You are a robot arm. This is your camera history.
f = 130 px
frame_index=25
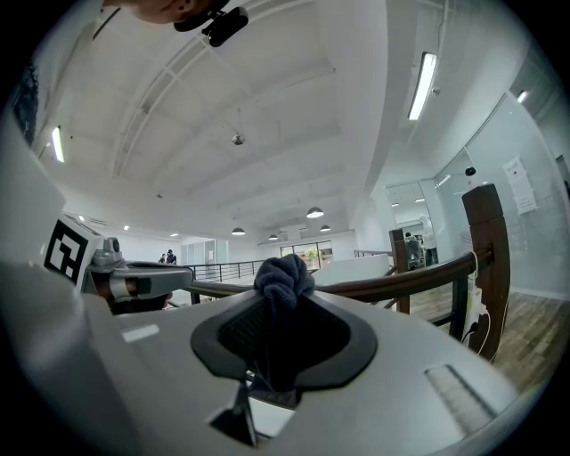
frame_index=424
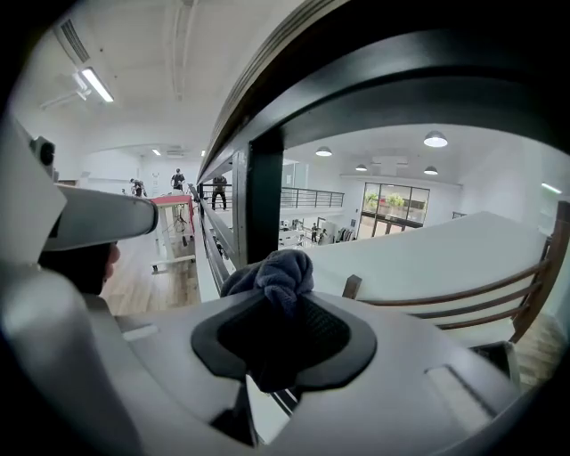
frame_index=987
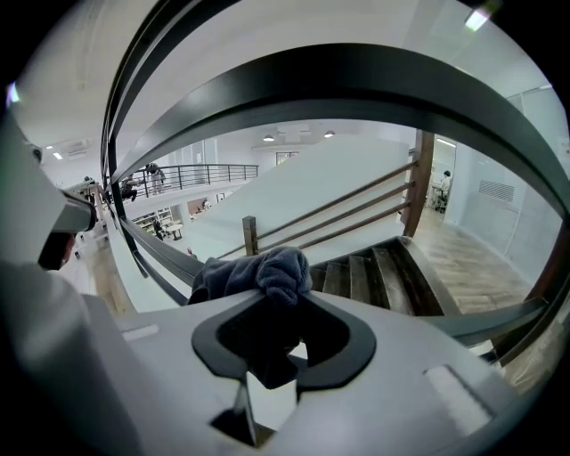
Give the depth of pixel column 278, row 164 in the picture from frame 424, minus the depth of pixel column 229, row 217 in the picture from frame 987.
-1.97m
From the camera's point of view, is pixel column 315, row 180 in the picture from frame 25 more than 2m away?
yes
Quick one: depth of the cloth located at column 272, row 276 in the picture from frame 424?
0.10m
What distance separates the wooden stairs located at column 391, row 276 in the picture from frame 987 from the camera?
0.87m
